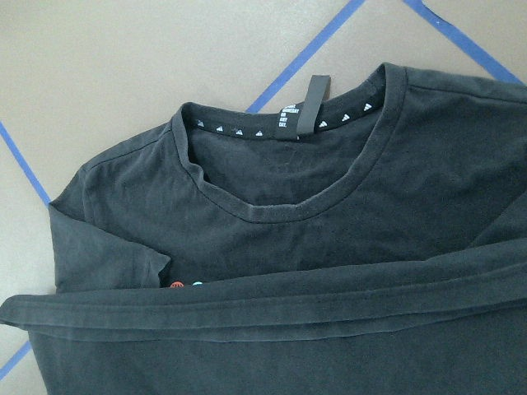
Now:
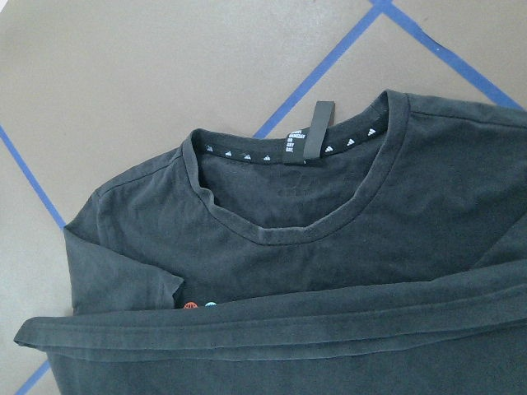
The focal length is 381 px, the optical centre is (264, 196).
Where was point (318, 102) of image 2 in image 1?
[313, 76]
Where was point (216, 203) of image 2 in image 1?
[205, 180]
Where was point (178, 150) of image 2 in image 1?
[167, 124]
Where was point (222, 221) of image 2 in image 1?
[212, 198]
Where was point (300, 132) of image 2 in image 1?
[294, 106]
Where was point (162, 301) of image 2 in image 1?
[148, 280]
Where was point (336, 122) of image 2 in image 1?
[331, 96]
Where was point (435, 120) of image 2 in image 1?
[433, 95]
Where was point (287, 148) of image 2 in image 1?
[280, 123]
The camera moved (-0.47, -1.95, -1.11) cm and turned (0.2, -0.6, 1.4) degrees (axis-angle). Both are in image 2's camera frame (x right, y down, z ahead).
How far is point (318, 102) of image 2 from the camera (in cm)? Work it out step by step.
Same point in image 1: (313, 76)
Lens distortion: small
With the camera's turn undone = (313, 76) rotated by (-0.2, 0.6, -1.4) degrees = (314, 76)
Disparity in y = 76 - 102 = -26 px
Pixels from centre = 76 - 196 = -120 px
Depth = (focal length * move down - pixels from centre * move ahead) / disparity = (381 * (-1.95) - (-120) * (-1.11)) / (-26) = (-742.95 - 133.2) / (-26) = -876.15 / (-26) = 33.7 cm
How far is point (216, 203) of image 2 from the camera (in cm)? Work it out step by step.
Same point in image 1: (205, 180)
Lens distortion: small
With the camera's turn undone = (205, 180) rotated by (-0.2, 0.6, -1.4) degrees = (209, 183)
Disparity in y = 183 - 203 = -20 px
Pixels from centre = 183 - 196 = -13 px
Depth = (focal length * move down - pixels from centre * move ahead) / disparity = (381 * (-1.95) - (-13) * (-1.11)) / (-20) = (-742.95 - 14.43) / (-20) = -757.38 / (-20) = 37.9 cm
